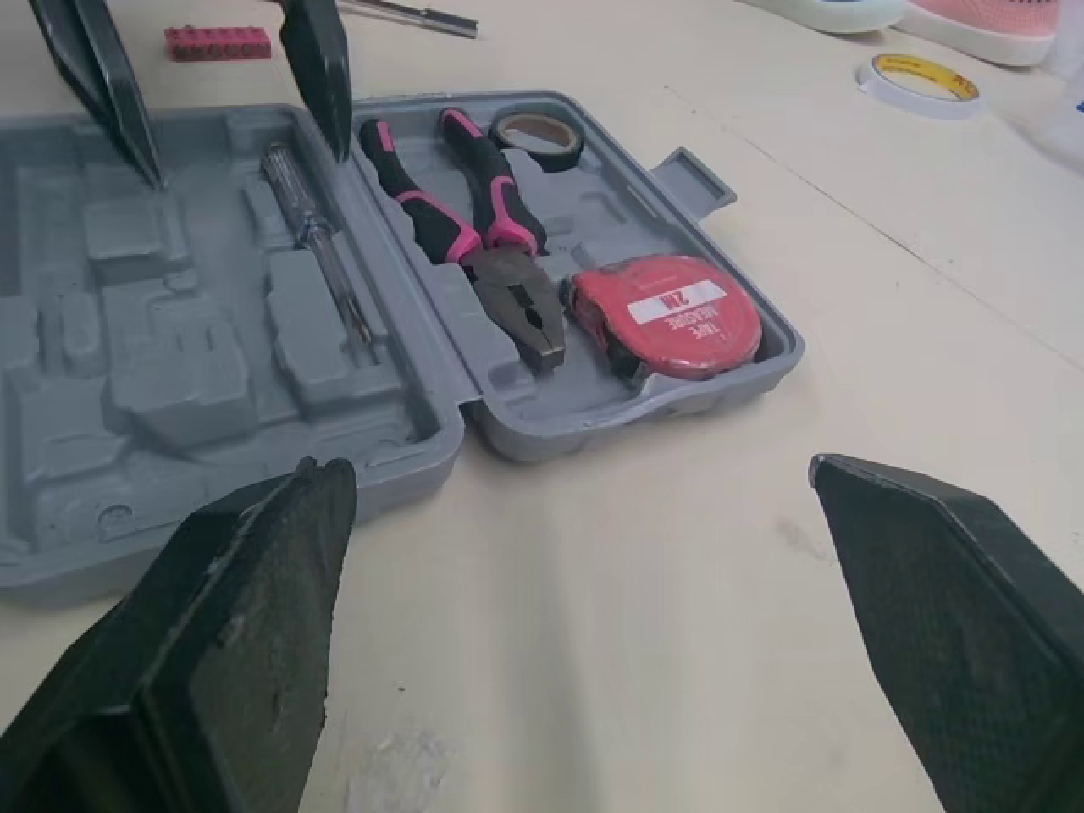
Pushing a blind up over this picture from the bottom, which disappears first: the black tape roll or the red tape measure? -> the red tape measure
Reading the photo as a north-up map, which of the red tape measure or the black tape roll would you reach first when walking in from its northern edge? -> the black tape roll
